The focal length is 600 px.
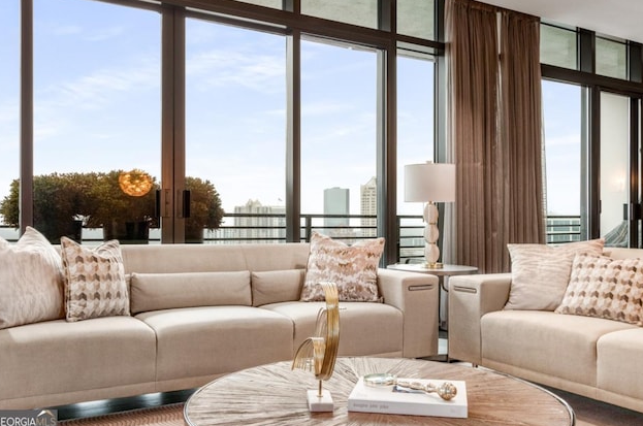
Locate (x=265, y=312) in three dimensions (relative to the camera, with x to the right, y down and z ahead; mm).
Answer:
(-316, 561, 3388)

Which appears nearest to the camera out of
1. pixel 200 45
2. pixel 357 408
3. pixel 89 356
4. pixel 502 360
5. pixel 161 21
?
pixel 357 408

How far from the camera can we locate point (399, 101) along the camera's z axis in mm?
5275

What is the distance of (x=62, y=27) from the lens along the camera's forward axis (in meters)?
4.21

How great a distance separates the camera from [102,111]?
14.7ft

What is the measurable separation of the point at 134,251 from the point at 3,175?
1.11 metres

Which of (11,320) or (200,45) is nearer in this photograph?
(11,320)

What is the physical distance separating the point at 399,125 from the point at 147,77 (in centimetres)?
226

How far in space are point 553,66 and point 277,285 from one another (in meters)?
3.95

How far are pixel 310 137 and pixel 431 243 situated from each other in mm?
1870

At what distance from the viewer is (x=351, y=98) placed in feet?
20.4

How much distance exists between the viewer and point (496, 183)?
5.34 meters

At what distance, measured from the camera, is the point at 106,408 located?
3060 millimetres

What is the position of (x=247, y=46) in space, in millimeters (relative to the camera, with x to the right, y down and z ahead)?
(-671, -1502, 5403)

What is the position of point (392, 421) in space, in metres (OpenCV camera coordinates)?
(0.21, 0.61, 1.74)

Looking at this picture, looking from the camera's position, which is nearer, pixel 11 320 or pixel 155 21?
pixel 11 320

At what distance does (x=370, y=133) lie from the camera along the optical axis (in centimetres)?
557

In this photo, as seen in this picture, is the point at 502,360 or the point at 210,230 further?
the point at 210,230

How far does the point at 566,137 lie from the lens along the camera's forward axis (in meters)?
6.38

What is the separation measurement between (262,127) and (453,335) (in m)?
2.76

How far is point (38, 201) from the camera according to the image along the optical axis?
3948 mm

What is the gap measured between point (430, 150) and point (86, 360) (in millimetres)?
3655

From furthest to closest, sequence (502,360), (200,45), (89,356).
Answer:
(200,45) > (502,360) > (89,356)
